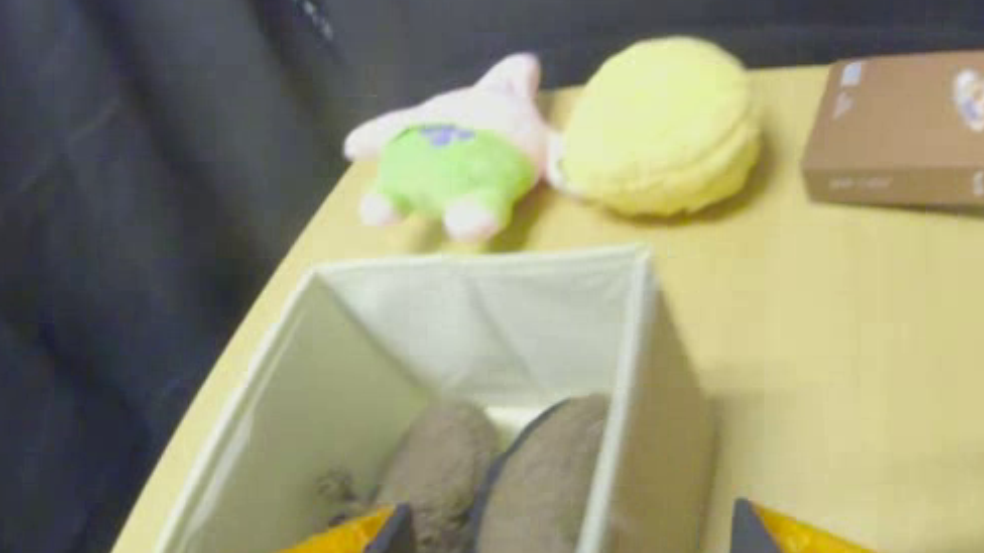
Query: Robot gripper fingers open to 0.3 m: is the yellow round plush at 664,118 too wide to fit between them?
Result: No.
Query: With the brown book at 960,128 as the reference, is the white storage box at 513,329 to its left or right in the image?
Result: Left.
Query: For a robot that picked up the brown book at 960,128, which way would it carry it to reach the yellow round plush at 664,118, left or right in the frame?
Result: Left.
